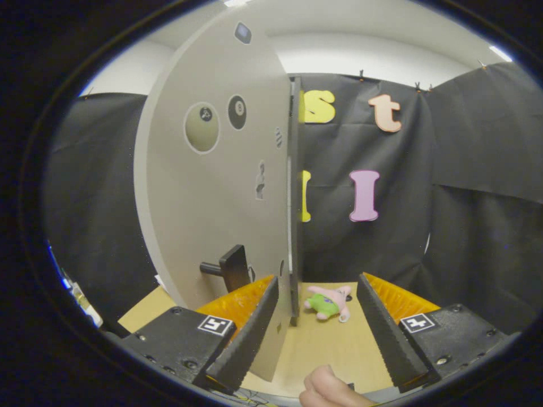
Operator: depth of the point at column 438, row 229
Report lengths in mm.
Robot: roughly 690 millimetres
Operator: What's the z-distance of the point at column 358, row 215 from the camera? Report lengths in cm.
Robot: roughly 87.5 centimetres
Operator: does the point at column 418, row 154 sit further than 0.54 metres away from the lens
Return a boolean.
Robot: true
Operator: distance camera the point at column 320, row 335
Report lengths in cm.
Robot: roughly 46.8 centimetres
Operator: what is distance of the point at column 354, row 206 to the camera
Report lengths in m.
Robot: roughly 0.876 metres
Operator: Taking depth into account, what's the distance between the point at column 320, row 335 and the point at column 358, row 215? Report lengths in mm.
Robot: roughly 683 millimetres
